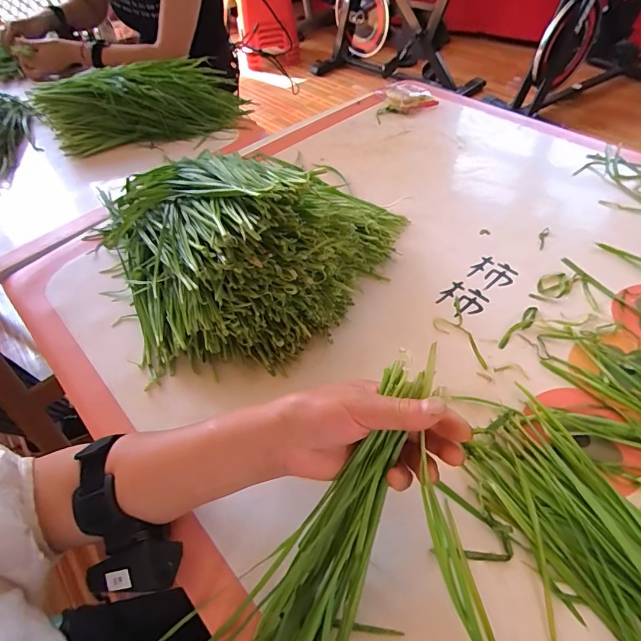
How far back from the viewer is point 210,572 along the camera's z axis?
0.311 metres

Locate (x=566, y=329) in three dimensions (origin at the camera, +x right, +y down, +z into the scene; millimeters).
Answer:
(248, 9, 425)

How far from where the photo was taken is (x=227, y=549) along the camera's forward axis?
321 millimetres

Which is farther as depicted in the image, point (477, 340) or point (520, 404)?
point (477, 340)

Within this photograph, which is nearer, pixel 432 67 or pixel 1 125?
pixel 1 125

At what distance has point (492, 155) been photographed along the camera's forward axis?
2.138ft

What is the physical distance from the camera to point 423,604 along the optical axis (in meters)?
0.289

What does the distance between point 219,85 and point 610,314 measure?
769 mm

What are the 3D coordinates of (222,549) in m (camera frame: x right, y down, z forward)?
(-0.077, 0.178, 0.321)

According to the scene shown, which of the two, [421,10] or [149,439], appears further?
[421,10]

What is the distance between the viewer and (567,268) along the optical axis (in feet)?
1.580

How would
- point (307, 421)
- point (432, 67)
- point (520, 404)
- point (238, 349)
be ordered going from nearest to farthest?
point (307, 421) < point (520, 404) < point (238, 349) < point (432, 67)

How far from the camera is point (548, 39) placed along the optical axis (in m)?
1.908

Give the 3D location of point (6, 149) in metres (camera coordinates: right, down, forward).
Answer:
(-0.550, -0.299, 0.722)

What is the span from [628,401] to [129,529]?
1.386 feet

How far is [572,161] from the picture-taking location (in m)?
0.625

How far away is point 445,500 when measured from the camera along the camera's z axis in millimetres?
330

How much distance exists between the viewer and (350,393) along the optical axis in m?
0.277

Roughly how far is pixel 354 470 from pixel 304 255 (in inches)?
7.92

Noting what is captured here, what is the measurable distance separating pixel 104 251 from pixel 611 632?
0.616m

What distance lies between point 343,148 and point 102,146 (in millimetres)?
414

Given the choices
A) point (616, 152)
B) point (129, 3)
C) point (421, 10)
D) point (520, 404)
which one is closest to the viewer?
point (520, 404)

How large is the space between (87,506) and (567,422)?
385 millimetres
